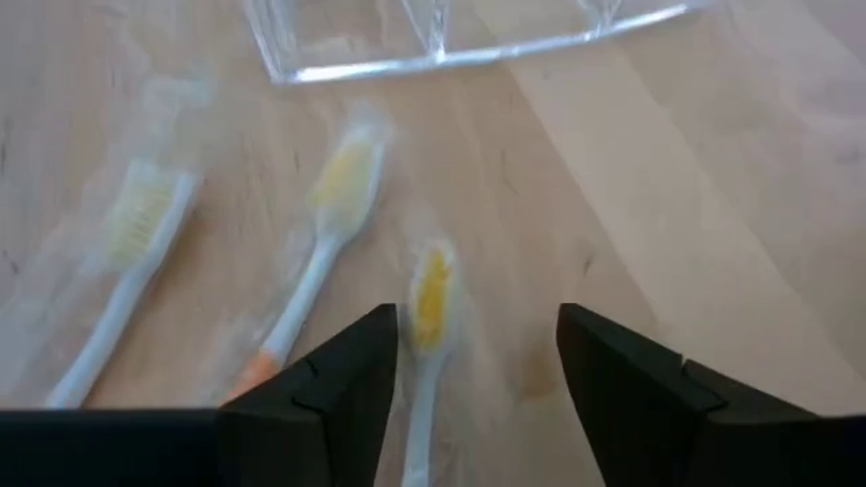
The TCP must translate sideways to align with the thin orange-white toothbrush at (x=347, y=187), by 1.5 inches to the left.
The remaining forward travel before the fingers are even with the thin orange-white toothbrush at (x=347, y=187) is 1.4 inches.
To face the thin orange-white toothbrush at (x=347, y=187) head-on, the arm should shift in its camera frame up.
